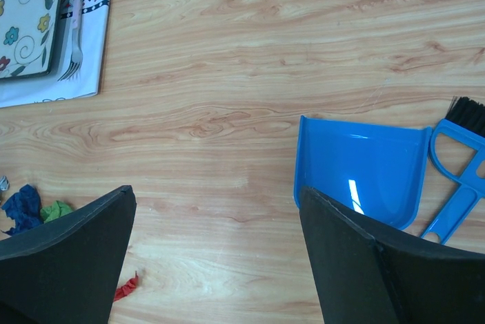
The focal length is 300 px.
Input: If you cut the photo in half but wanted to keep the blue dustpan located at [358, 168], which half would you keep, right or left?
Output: right
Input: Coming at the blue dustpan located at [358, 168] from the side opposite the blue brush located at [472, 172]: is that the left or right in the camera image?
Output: left
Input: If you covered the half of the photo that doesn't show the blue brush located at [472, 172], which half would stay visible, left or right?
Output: right
